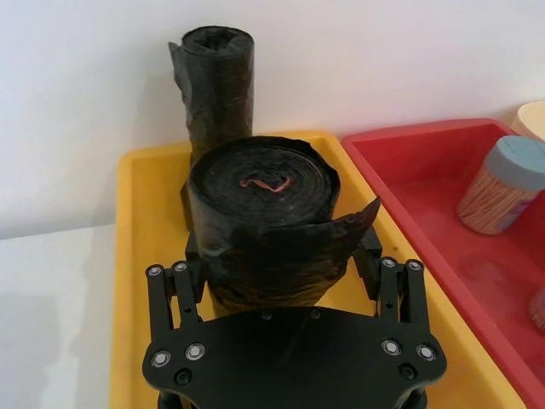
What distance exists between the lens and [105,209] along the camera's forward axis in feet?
1.035

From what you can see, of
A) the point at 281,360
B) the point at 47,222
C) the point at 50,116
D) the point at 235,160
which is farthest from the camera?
the point at 47,222

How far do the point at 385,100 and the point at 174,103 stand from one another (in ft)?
0.634

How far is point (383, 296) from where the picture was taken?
0.446 feet

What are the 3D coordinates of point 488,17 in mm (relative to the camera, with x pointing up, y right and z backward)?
(157, 180, -276)

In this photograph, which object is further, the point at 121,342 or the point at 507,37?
the point at 507,37

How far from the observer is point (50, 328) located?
0.775 ft

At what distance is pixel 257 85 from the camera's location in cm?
27.3

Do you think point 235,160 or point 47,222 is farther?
point 47,222

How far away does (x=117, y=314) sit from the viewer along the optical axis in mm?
172

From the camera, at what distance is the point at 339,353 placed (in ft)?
0.334

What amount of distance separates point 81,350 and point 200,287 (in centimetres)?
14.5

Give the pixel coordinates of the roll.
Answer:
(264,188)

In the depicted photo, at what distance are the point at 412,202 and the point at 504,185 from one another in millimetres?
86

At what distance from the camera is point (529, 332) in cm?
26.2

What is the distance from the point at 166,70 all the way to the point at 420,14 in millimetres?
203

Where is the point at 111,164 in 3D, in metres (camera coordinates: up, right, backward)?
(0.036, -0.138, -0.287)

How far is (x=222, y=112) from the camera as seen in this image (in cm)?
21.4
